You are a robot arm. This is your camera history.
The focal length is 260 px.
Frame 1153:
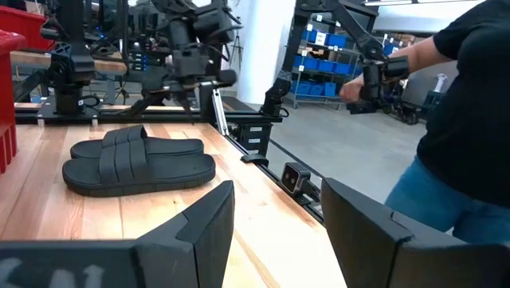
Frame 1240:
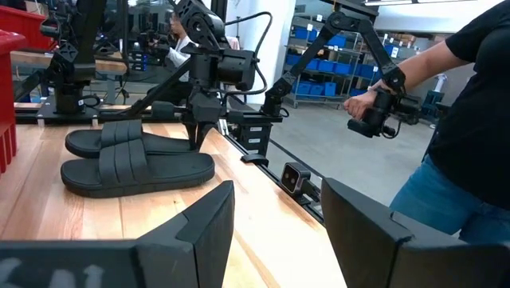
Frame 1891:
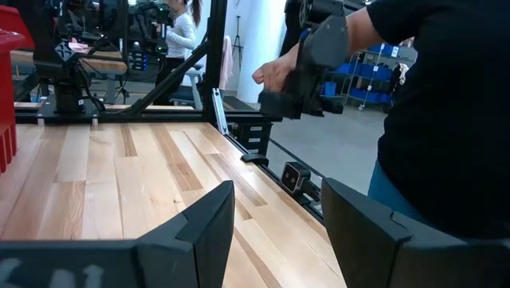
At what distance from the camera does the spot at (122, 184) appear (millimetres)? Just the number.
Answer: 426
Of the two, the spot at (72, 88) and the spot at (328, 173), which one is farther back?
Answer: spot at (328, 173)
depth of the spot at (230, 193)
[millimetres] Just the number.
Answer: 91
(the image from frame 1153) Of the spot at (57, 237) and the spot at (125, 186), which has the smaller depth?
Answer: spot at (57, 237)
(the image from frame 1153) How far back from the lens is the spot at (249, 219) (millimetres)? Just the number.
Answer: 394
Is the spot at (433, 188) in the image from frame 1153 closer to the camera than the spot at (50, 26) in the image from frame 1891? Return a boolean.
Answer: False
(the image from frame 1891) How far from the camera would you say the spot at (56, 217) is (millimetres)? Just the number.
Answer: 332
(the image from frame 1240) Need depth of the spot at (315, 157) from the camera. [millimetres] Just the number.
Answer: 3105
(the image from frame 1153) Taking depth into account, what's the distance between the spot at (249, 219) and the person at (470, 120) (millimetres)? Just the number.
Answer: 580
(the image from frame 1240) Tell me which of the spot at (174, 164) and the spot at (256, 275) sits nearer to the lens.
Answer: spot at (256, 275)
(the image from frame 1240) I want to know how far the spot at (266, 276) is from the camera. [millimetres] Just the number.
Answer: 301
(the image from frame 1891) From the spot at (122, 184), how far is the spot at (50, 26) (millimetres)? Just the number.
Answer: 375
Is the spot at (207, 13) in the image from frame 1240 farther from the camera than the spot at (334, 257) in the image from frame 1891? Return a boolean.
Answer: True
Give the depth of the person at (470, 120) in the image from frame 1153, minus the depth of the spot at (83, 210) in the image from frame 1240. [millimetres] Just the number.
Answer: 246
